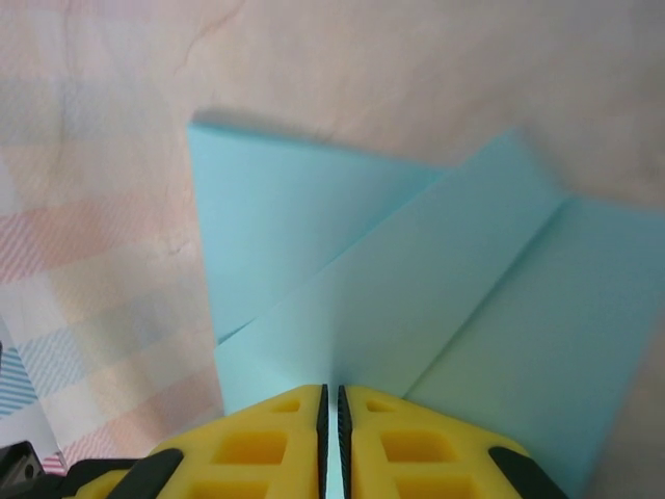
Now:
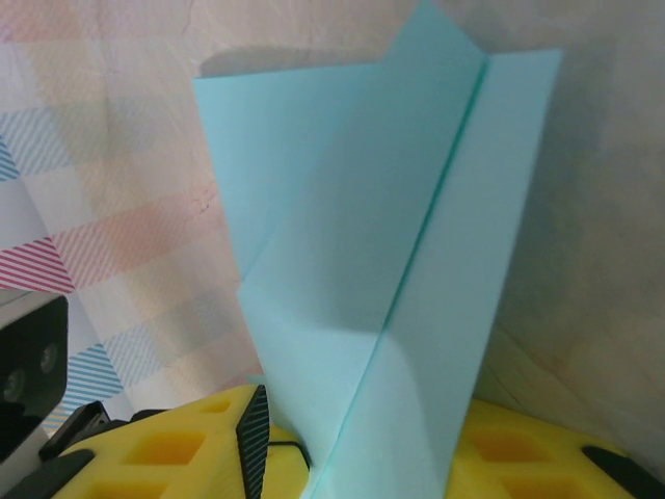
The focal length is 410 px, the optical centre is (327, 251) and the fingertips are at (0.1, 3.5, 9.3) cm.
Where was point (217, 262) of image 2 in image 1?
[181, 307]
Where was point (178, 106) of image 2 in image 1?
[157, 142]
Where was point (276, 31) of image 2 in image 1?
[296, 104]
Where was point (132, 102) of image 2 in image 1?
[98, 121]
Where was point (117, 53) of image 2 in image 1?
[86, 67]
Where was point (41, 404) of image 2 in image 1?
out of view
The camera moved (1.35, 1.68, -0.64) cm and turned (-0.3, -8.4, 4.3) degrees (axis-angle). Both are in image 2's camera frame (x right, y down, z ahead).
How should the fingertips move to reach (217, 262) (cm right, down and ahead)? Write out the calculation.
Match in image 1: (181, 307)
Lens distortion: small
With the camera's turn undone = (181, 307) rotated by (0.3, 8.4, -4.3) degrees = (250, 311)
Parallax in y = 311 - 262 = 49 px
Pixels from centre = 311 - 251 = 60 px
Depth = (focal length * move down - pixels from centre * move ahead) / parallax = (410 * 1.68 - 60 * (-0.64)) / 49 = (688.8 - (-38.4)) / 49 = 727.2 / 49 = 14.8 cm
Right of the camera = (x - centre x) * depth / focal length = (217 - 327) * 14.8 / 410 = -4.0 cm
Down from the camera = (y - centre y) * depth / focal length = (262 - 251) * 14.8 / 410 = 0.4 cm
Offset = (right, down, depth) - fingertips = (-4.0, 0.4, 14.8) - (0.1, 3.5, 9.3) = (-4.1, -3.1, 5.5) cm
Is that point where the fingertips would close? no
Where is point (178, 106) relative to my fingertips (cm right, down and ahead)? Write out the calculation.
Match in image 1: (157, 142)
Lens distortion: small
With the camera's turn undone = (157, 142) rotated by (0.3, 8.4, -4.3) degrees = (216, 155)
Parallax in y = 155 - 106 = 49 px
Pixels from centre = 155 - 251 = -96 px
Depth = (focal length * move down - pixels from centre * move ahead) / parallax = (410 * 1.68 - (-96) * (-0.64)) / 49 = (688.8 - 61.44) / 49 = 627.36 / 49 = 12.8 cm
Right of the camera = (x - centre x) * depth / focal length = (178 - 327) * 12.8 / 410 = -4.7 cm
Down from the camera = (y - centre y) * depth / focal length = (106 - 251) * 12.8 / 410 = -4.5 cm
Offset = (right, down, depth) - fingertips = (-4.7, -4.5, 12.8) - (0.1, 3.5, 9.3) = (-4.8, -8.0, 3.5) cm
Is that point where the fingertips would close? no
